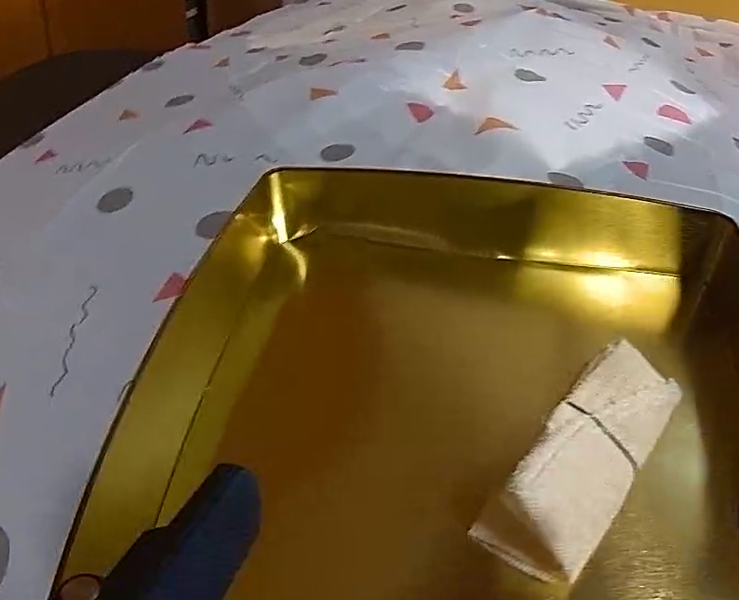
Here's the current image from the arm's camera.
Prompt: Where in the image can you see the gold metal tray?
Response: (206, 320)

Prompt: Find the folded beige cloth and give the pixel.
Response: (583, 473)

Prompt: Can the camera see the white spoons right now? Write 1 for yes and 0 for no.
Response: 0

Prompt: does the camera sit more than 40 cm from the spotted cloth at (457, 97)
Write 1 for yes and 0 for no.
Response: 1

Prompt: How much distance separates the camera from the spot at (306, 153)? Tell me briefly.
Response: Looks like 44.1 cm.

